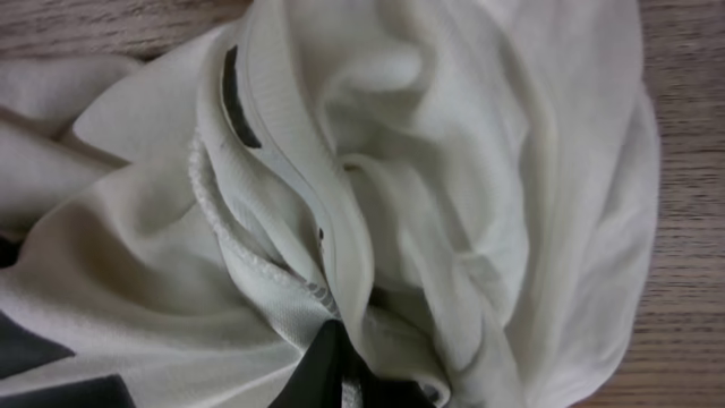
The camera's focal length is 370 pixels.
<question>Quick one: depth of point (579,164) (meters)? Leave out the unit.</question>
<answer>0.088</answer>
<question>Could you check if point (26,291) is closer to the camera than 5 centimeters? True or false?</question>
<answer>false</answer>
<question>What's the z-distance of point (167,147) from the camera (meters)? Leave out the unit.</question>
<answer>0.099</answer>
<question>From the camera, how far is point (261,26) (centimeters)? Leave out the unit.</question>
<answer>8.3</answer>
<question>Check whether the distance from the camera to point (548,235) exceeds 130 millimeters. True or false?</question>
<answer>false</answer>
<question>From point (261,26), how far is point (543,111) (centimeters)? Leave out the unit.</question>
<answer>6.8</answer>
